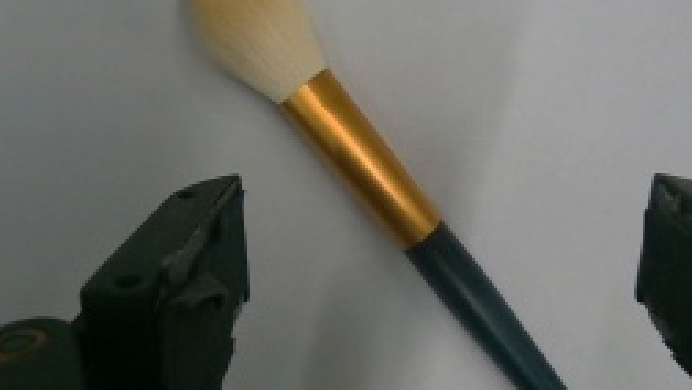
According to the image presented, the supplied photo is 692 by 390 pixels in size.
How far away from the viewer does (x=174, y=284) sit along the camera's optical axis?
2.92 inches

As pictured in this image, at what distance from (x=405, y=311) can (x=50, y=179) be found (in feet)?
0.298

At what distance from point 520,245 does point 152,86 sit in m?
0.101

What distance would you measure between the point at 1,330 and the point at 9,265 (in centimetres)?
8.2

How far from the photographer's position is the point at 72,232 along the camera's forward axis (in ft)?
0.473

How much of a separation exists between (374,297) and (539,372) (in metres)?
0.047

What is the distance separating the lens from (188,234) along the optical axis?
0.081m

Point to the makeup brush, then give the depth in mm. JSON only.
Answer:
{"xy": [399, 201], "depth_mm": 142}

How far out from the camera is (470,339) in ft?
0.514

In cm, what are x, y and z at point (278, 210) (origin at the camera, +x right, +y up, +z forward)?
(-1.6, -0.4, 14.9)

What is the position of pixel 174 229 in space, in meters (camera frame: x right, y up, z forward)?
(-0.023, -0.005, 0.083)

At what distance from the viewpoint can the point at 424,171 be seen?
0.505 feet

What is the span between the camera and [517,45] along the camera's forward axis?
0.509 feet

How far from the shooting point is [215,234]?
8.9 centimetres

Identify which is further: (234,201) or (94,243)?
(94,243)

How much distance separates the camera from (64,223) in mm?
144

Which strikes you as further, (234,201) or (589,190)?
(589,190)
